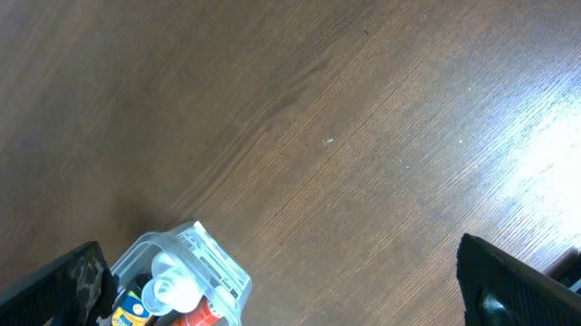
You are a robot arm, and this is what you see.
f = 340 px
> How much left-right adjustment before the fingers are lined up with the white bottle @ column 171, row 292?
Left: 10.0cm
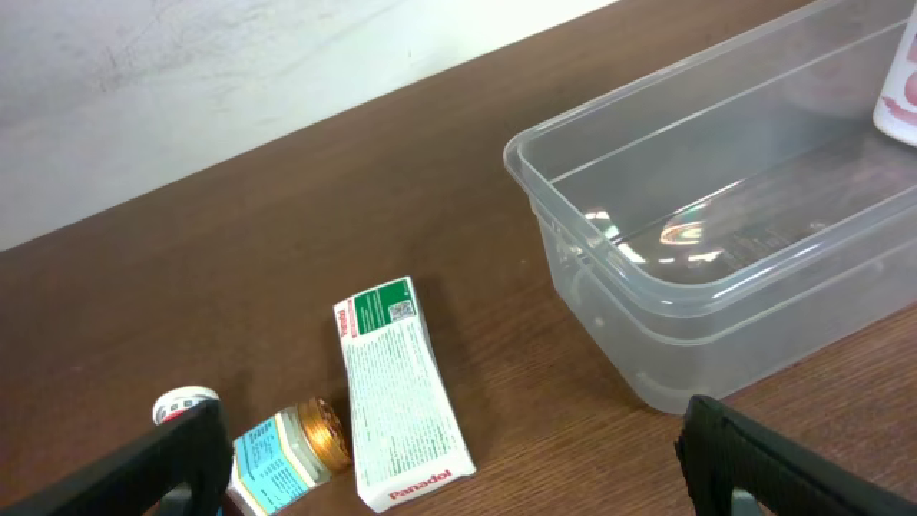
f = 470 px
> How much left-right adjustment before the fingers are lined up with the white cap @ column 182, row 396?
Left: 15.6cm
